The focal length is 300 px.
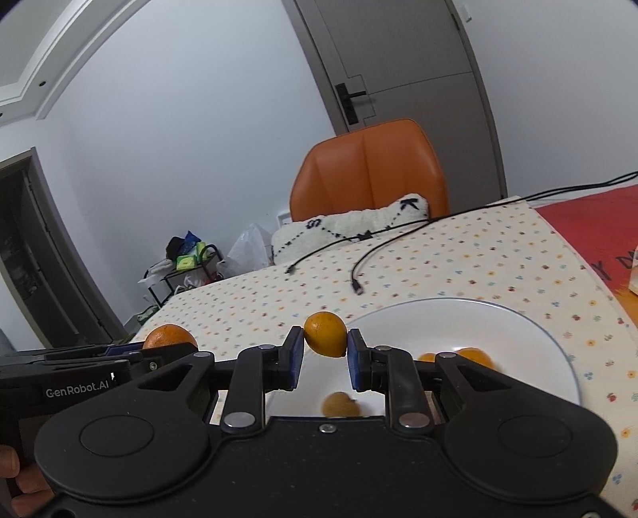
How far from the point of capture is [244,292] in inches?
18.78

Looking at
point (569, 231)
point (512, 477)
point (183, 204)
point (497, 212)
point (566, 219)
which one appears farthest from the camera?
point (183, 204)

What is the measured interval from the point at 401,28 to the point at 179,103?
54.25 inches

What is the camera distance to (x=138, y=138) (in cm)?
162.4

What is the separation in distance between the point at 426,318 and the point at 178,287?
1883 mm

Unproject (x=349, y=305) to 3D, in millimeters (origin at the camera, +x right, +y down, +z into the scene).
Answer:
(25, 49, 343)

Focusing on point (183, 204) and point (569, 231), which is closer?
point (569, 231)

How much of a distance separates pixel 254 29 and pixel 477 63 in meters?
1.248

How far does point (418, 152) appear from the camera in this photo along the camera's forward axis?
0.676 m

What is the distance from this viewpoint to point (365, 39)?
123.6cm

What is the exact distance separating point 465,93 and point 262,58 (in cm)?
113.0

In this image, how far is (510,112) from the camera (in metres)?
1.094

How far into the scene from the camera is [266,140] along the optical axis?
1582 millimetres

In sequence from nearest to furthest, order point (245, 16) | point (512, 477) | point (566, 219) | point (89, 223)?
point (512, 477) → point (566, 219) → point (245, 16) → point (89, 223)

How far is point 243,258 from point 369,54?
1.330m

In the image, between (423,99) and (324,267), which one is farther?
(423,99)

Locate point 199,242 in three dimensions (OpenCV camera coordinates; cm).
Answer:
(-86.1, -14.0, 186.0)

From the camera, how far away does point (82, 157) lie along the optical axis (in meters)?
1.711

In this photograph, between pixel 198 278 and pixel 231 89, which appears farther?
pixel 198 278

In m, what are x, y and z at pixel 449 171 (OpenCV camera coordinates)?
(0.686, -0.516, 1.527)

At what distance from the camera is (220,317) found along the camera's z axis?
42.9cm

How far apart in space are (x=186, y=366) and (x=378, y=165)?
794 millimetres

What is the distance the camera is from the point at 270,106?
1.485m
